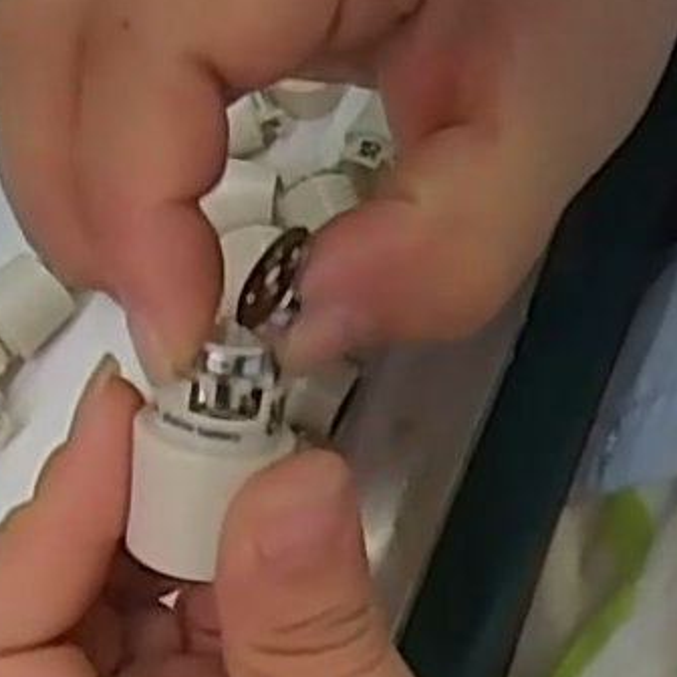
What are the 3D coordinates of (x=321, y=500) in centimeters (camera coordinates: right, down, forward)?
(-0.2, 2.1, 15.7)

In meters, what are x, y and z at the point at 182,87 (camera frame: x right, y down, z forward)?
(-0.018, -0.029, 0.141)

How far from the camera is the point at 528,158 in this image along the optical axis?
0.162 metres

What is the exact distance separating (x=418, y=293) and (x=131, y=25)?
1.90 inches

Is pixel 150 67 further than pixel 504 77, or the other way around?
pixel 504 77

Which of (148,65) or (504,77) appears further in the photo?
(504,77)

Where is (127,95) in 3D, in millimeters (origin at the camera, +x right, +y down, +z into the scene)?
(-24, -28, 141)

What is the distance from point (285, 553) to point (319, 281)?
34 mm

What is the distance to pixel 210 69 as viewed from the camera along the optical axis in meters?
0.141

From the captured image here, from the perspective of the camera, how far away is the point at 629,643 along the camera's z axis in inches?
9.65

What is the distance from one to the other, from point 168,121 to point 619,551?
183mm

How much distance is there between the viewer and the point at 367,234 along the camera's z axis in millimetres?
154

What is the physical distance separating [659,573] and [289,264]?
135mm

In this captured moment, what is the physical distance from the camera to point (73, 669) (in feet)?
0.522

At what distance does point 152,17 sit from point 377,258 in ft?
0.132

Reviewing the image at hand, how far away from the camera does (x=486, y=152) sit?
0.522 feet

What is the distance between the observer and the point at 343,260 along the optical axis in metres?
0.153

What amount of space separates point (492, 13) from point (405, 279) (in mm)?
37

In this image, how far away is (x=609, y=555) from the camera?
28.9 centimetres

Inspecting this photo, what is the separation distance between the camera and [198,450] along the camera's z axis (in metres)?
0.157
